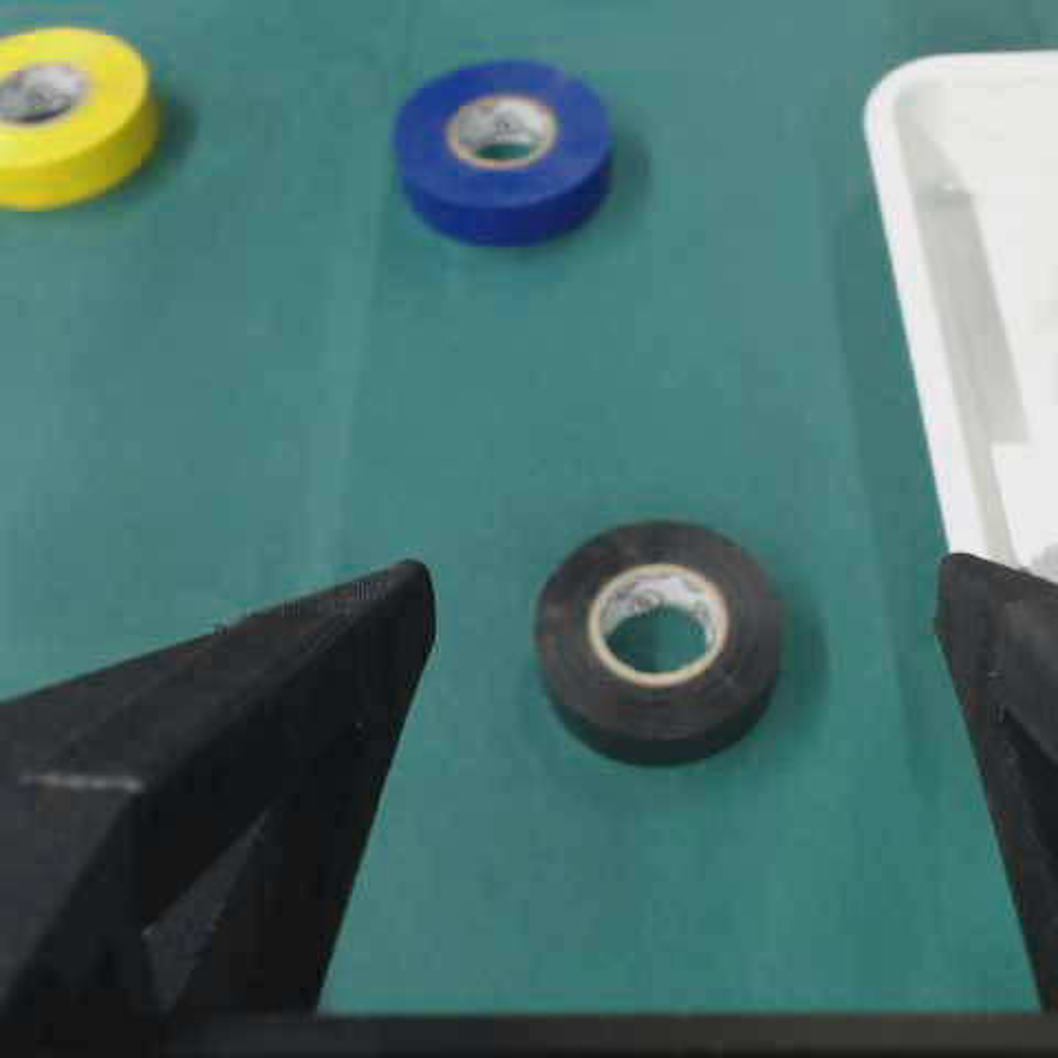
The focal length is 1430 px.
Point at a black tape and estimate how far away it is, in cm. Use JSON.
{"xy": [677, 717], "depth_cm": 37.0}
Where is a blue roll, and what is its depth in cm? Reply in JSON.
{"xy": [501, 142], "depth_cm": 51.1}
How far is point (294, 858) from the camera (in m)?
0.125
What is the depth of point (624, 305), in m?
0.475
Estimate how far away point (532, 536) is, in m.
0.421
